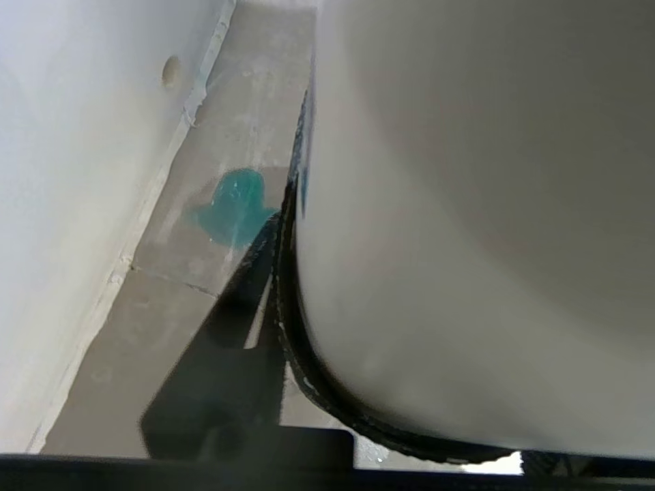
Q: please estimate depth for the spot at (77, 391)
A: About 194 mm from the camera.
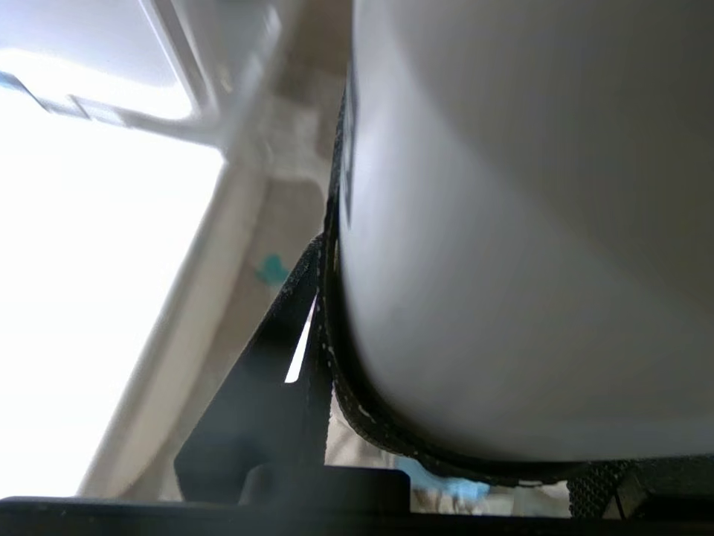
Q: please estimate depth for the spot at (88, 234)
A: About 261 mm from the camera.
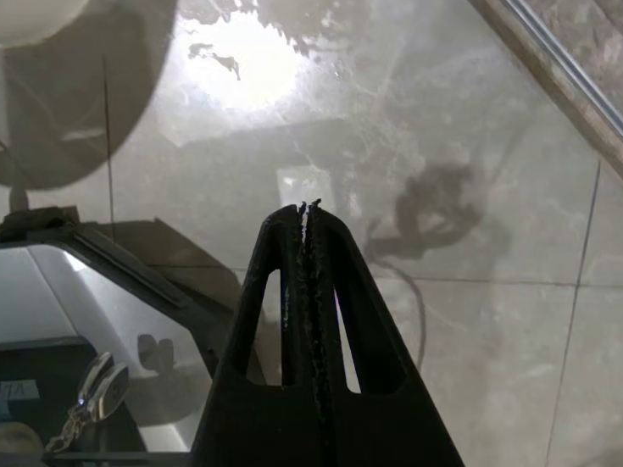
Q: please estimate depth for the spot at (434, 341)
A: About 709 mm from the camera.
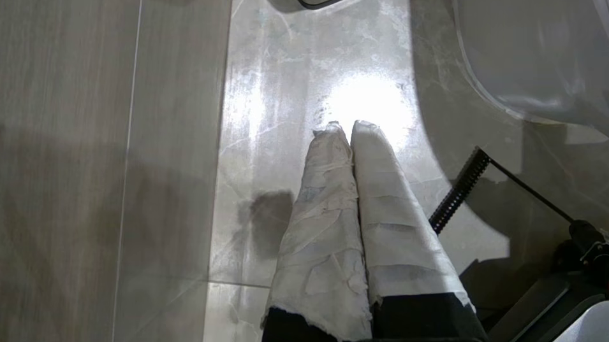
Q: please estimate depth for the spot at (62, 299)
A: About 292 mm from the camera.
